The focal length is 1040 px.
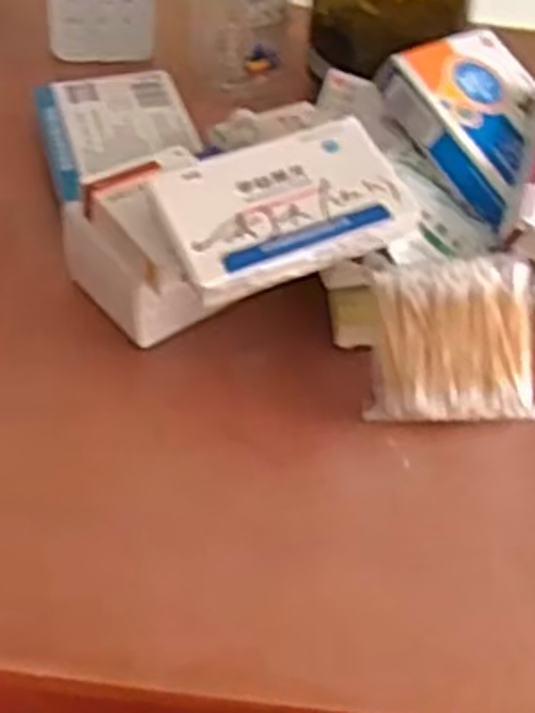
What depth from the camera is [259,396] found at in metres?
0.53

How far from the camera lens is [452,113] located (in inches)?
20.94

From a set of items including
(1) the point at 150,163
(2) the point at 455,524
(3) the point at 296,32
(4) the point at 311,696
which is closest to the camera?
(4) the point at 311,696

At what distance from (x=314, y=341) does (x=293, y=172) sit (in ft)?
0.32

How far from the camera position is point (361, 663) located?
435 mm

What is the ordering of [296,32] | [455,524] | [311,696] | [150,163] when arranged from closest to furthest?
[311,696] → [455,524] → [150,163] → [296,32]

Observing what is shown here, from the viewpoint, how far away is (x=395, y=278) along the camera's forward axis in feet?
1.61

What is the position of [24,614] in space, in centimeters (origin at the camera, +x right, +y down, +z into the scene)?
(-9.8, 10.3, 44.0)

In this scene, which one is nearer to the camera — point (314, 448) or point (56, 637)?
point (56, 637)

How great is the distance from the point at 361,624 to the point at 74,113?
371 millimetres

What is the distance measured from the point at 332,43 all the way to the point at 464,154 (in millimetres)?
204

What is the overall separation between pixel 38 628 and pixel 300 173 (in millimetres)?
234

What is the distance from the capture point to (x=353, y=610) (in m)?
0.45

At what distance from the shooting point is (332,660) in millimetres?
437

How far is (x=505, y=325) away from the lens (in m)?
0.50

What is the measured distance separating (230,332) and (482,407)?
13.9 centimetres

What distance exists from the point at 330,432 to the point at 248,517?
0.199 feet

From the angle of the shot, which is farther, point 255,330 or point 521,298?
point 255,330

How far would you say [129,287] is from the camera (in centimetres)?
52.7

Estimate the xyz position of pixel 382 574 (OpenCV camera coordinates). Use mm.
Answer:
(50, 94, 463)

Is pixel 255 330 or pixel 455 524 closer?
pixel 455 524

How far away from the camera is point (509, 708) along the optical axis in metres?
0.42

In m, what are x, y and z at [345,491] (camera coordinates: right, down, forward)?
(0.036, 0.062, 0.489)
